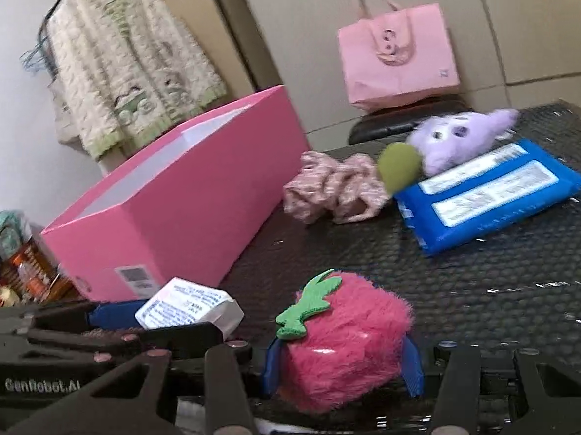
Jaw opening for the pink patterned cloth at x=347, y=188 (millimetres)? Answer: Just about 54 millimetres.
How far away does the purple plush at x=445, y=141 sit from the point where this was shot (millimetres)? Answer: I'd say 303 millimetres.
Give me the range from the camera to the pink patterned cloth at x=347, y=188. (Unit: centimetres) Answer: The camera is 29.7 centimetres from the pink patterned cloth at x=347, y=188.
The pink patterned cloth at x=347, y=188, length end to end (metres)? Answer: It measures roughly 0.081 metres.
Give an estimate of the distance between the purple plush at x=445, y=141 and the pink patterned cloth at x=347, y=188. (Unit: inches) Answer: Roughly 3.8 inches in a straight line.
